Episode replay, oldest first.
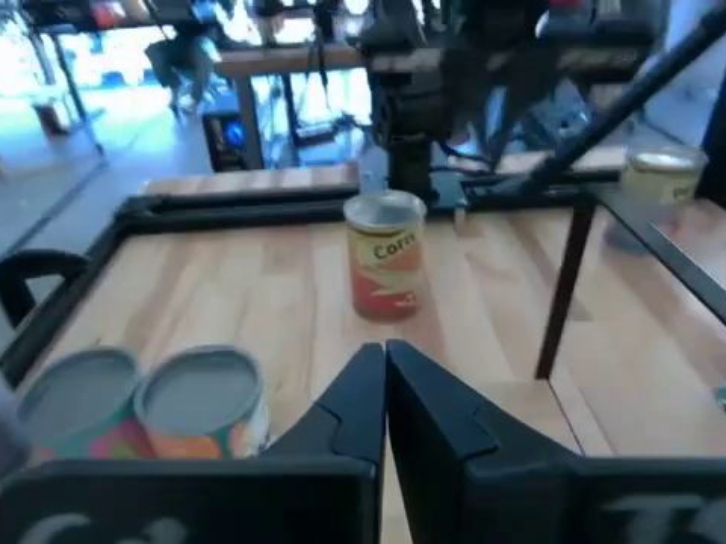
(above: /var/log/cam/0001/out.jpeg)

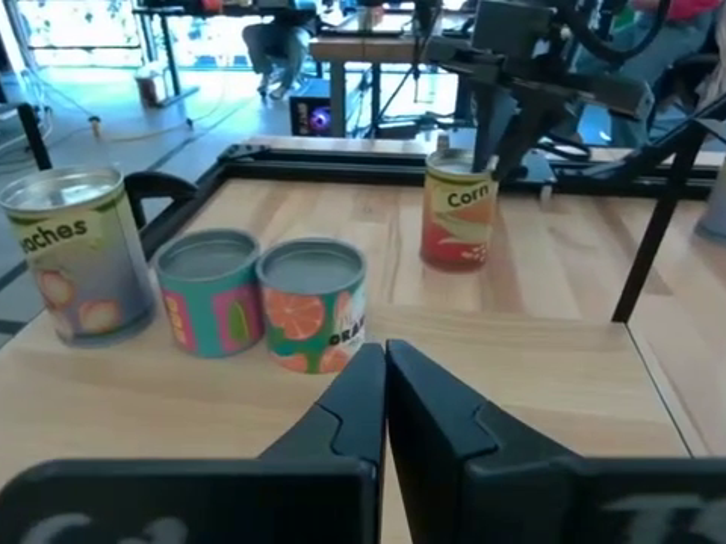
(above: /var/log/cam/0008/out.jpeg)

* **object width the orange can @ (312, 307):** 0.057 m
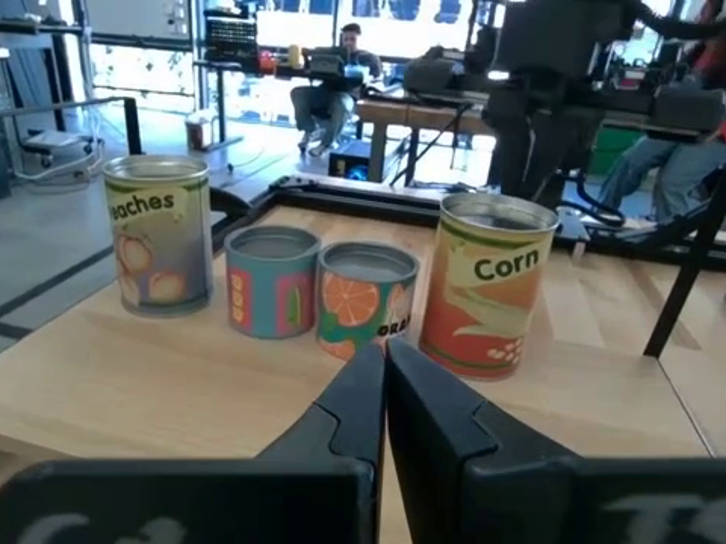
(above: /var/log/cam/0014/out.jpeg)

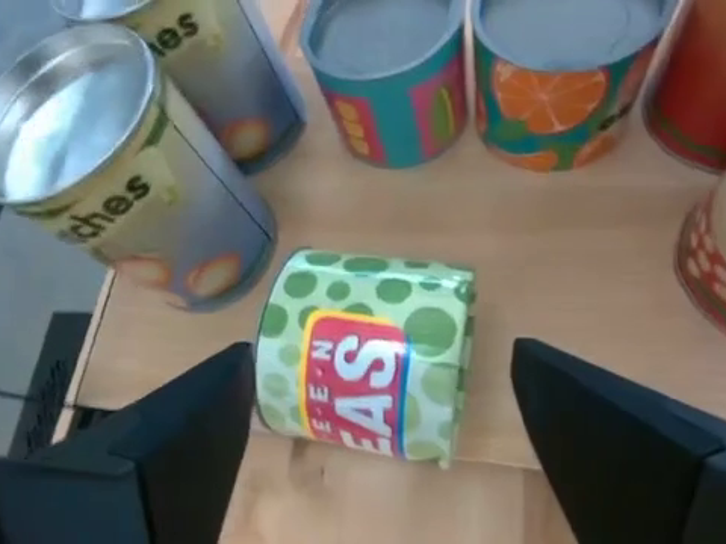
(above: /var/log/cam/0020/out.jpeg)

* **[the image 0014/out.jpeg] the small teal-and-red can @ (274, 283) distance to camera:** 0.306 m
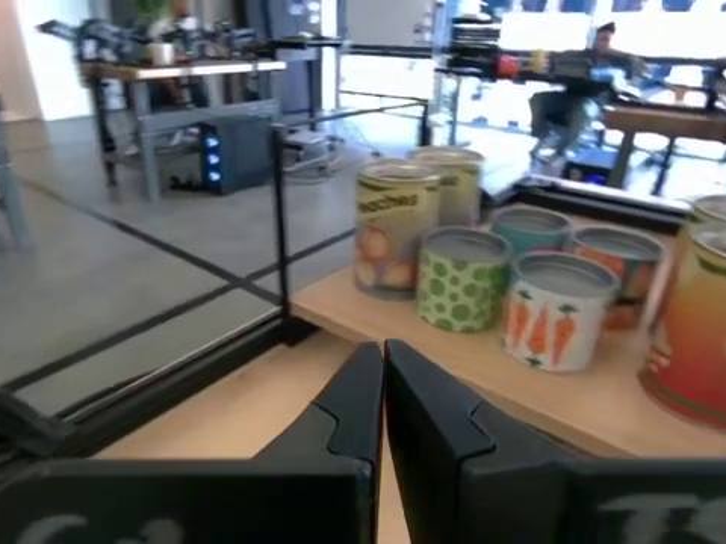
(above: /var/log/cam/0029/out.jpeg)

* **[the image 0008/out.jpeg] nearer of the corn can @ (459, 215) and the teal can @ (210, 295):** the teal can
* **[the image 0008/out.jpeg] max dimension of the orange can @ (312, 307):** 0.084 m
